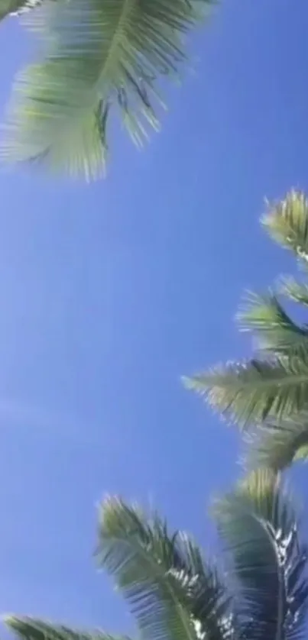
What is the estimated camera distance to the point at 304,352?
1002 cm

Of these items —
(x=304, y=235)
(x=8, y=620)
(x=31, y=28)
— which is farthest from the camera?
(x=304, y=235)

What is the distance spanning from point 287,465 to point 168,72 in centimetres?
592

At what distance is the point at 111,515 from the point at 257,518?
1347mm

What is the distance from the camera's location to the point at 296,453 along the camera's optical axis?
10563 mm

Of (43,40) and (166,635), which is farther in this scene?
(166,635)

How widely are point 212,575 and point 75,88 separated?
5.06 meters

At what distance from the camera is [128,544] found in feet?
29.6

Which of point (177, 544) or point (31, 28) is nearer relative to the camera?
point (31, 28)

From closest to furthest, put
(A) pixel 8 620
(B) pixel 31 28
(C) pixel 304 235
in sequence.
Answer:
(B) pixel 31 28 → (A) pixel 8 620 → (C) pixel 304 235

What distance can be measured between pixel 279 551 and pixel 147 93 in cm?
507

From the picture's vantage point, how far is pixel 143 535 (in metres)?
9.05

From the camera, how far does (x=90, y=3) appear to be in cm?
553

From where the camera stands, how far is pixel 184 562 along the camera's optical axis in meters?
9.08

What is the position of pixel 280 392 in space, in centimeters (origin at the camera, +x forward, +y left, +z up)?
(993, -124, -71)

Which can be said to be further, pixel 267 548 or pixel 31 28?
pixel 267 548

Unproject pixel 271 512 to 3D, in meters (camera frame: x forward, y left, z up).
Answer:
(9.41, -1.09, -1.79)

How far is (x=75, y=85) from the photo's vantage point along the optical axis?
5617 mm

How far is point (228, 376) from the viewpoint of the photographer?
10.3 m

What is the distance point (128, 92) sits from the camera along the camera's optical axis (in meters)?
5.64

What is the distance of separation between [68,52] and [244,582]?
17.6 feet

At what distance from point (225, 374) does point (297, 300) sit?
125cm

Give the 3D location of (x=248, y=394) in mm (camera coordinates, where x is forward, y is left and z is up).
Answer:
(10110, -935, -742)
